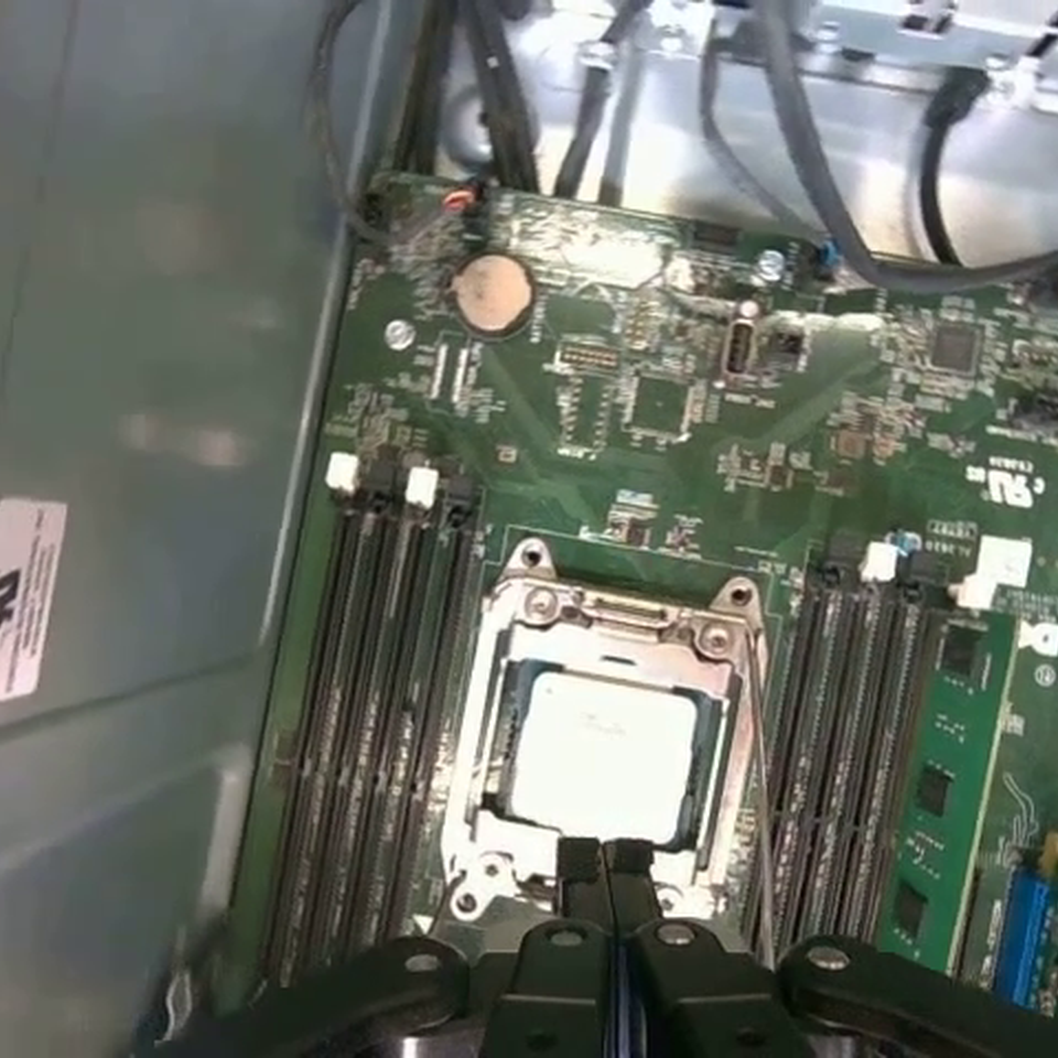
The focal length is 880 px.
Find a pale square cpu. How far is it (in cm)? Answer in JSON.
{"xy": [605, 748], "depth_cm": 22.4}
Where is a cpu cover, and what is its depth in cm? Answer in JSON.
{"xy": [618, 624], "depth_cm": 22.7}
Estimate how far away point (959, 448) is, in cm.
23.0
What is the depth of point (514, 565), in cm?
23.2
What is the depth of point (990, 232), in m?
0.244
